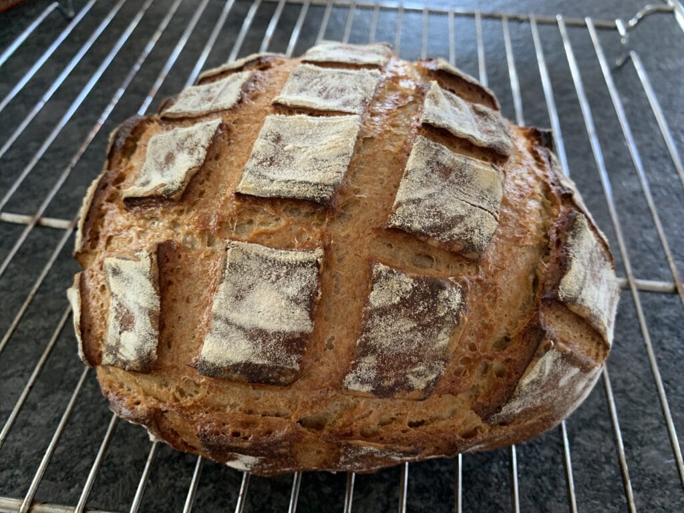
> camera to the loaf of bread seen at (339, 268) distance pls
Depth: 32.2 centimetres.
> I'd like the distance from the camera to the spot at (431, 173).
Maybe 33.2 centimetres.
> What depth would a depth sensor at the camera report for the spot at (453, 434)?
Estimated at 33.0 centimetres.
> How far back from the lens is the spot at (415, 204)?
It's about 32.3 centimetres away.
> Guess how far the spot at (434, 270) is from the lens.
It's roughly 32.3 centimetres from the lens.
